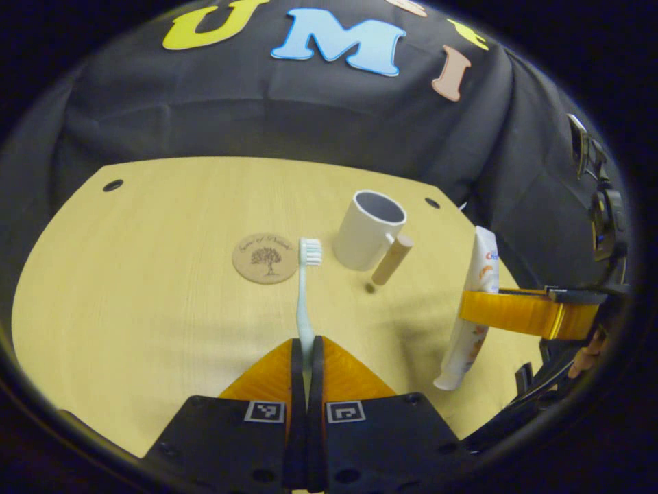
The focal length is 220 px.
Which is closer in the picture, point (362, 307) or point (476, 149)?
point (362, 307)

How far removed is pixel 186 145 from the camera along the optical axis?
536mm

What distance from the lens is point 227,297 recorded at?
9.55 inches

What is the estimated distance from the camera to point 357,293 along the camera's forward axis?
0.308 meters

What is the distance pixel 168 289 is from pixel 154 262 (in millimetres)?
61

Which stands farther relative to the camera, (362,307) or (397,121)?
(397,121)

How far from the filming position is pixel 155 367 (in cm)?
14.4

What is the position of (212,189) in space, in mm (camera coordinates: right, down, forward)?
(-249, -146, 411)

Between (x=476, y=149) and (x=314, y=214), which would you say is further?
(x=476, y=149)

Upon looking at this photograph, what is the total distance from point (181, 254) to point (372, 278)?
28.2 centimetres

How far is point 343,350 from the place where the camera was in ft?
0.387

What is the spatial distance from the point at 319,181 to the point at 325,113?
288 millimetres

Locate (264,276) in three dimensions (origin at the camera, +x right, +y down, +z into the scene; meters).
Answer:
(-0.084, 0.045, 0.278)

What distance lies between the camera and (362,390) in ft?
0.247

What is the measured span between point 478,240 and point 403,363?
0.644ft

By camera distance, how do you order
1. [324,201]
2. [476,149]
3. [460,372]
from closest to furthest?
[460,372] → [324,201] → [476,149]

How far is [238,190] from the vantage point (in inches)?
16.90

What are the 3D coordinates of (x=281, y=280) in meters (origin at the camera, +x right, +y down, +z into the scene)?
(-0.063, 0.051, 0.283)

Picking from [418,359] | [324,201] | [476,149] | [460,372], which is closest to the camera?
[460,372]

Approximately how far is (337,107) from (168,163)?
54.7 centimetres

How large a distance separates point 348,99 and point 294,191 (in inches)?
16.56

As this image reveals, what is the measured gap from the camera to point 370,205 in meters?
0.343

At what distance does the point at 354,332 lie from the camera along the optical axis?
259 mm
